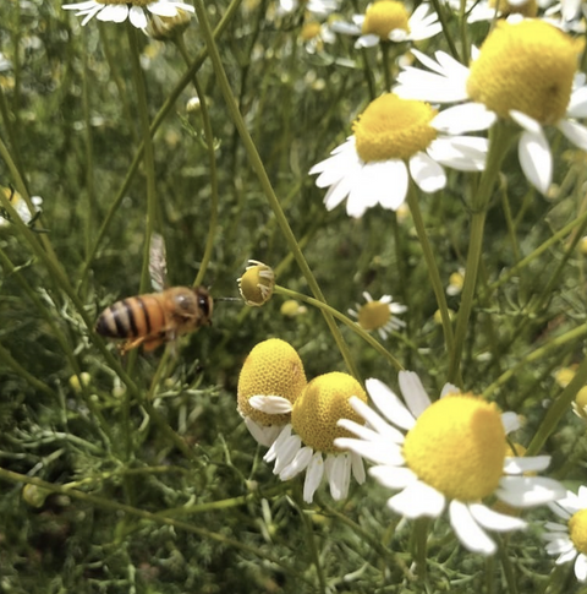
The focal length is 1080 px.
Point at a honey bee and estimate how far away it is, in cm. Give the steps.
Location: (157, 316)
Edge pixels: (95, 331), (213, 304)
Size in the image = √((213 − 95)² + (331 − 304)²) = 121 px
Actual size ≈ 1.5 cm
Distance = focal length × actual size / size in the image = 1080 × 1.5 / 121 = 13.4 cm
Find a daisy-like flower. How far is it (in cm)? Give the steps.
Location: (448, 459)
Edge pixels: (352, 401), (548, 501)
Size in the image = √((548 − 352)² + (501 − 401)²) = 220 px
Actual size ≈ 1.8 cm
Distance = focal length × actual size / size in the image = 1080 × 1.8 / 220 = 8.8 cm
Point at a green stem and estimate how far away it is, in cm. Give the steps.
Location: (477, 236)
Edge pixels: (450, 381), (499, 121)
Size in the image = √((499 − 450)² + (381 − 121)²) = 265 px
Actual size ≈ 2.3 cm
Distance = focal length × actual size / size in the image = 1080 × 2.3 / 265 = 9.4 cm
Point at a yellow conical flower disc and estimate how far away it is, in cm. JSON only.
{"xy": [526, 70], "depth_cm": 8.8}
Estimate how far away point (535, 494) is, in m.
0.09
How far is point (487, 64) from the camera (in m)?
0.09
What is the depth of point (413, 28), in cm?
15.3
